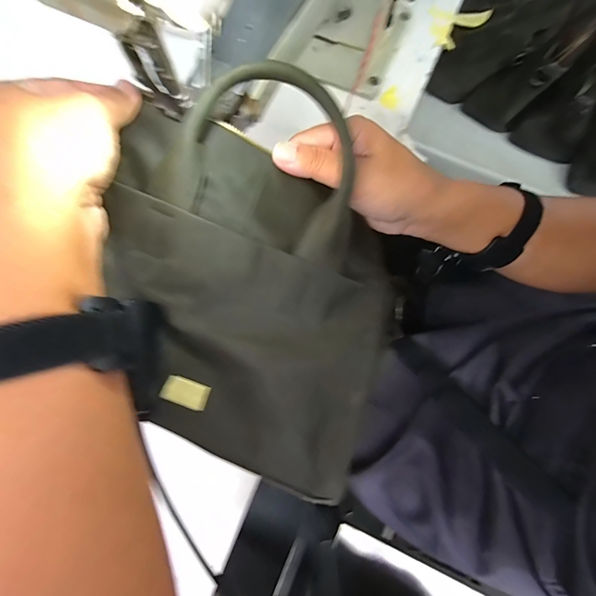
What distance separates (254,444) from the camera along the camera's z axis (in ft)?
0.62

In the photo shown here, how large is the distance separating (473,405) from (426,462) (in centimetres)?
8.9

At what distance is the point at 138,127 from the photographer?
214 millimetres

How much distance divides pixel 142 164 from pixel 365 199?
6.18 inches

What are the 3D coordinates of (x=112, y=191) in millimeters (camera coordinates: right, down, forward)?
(-126, -72, 211)

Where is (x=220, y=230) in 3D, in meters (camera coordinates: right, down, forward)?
(-0.052, -0.046, 0.209)

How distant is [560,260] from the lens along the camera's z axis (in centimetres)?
28.4

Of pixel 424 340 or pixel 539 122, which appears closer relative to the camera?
pixel 424 340

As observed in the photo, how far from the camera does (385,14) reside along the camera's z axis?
38.3 centimetres

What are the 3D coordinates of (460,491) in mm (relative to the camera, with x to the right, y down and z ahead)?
(193, 230, 369)

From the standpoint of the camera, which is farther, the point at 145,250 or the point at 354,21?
the point at 354,21

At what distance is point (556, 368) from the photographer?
1.187 feet

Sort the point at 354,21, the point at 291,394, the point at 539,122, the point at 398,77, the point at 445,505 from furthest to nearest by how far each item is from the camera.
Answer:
the point at 539,122
the point at 398,77
the point at 445,505
the point at 354,21
the point at 291,394

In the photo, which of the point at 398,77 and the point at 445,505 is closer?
the point at 445,505

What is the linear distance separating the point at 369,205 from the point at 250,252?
93 millimetres

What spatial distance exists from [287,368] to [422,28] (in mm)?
522

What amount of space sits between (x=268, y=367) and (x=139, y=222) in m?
0.13

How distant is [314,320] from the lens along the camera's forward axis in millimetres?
215

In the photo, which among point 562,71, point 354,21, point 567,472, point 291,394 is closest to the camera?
point 291,394

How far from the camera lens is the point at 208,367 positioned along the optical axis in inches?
8.25

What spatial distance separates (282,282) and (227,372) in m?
0.07

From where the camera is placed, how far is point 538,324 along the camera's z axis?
383 mm

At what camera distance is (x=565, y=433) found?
0.32 meters
